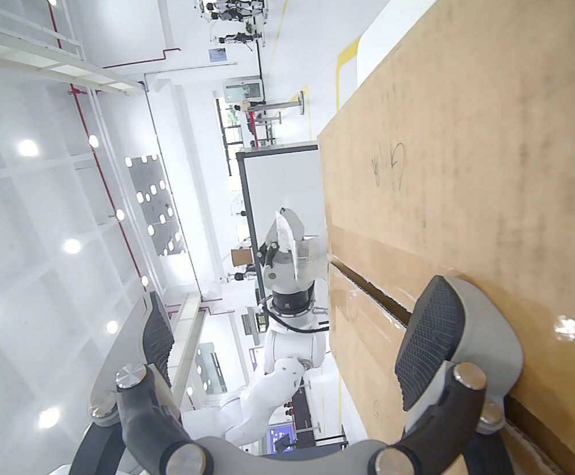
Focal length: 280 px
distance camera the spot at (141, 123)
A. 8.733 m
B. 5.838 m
B
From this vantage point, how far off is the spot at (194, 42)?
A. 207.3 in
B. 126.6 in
A
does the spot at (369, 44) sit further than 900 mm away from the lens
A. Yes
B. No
B
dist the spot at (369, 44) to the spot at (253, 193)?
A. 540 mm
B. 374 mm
A
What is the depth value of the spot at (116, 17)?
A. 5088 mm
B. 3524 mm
A
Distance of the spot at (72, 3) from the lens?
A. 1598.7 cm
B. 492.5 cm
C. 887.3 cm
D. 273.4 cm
B
